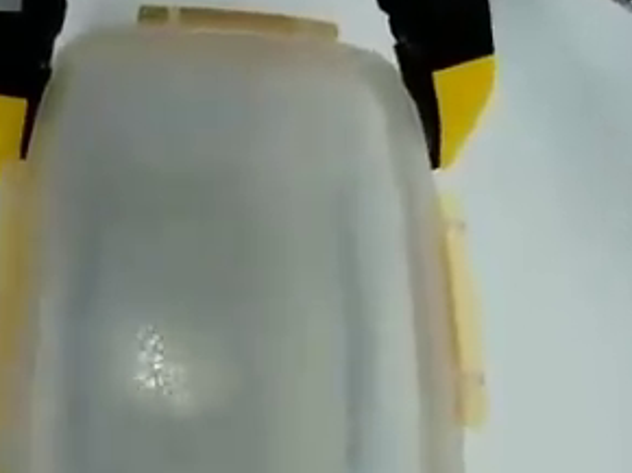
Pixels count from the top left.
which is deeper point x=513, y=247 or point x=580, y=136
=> point x=580, y=136
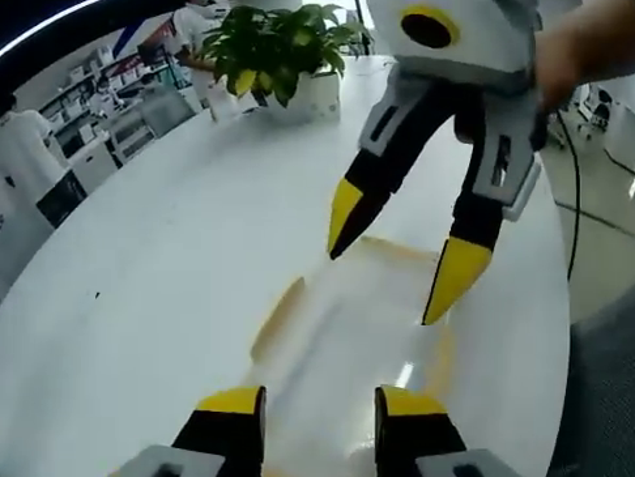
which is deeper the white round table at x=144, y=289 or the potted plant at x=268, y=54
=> the potted plant
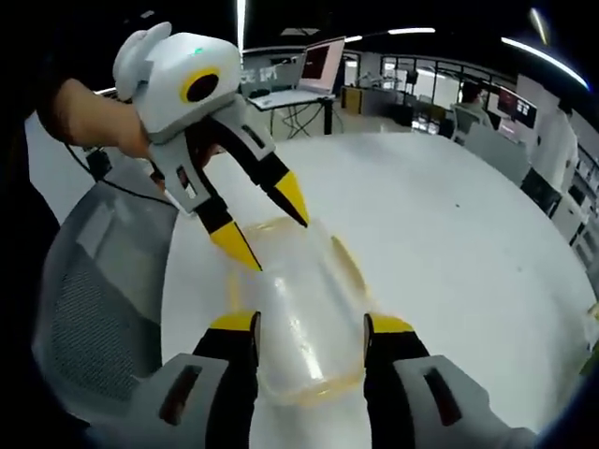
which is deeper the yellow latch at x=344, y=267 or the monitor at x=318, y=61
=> the monitor
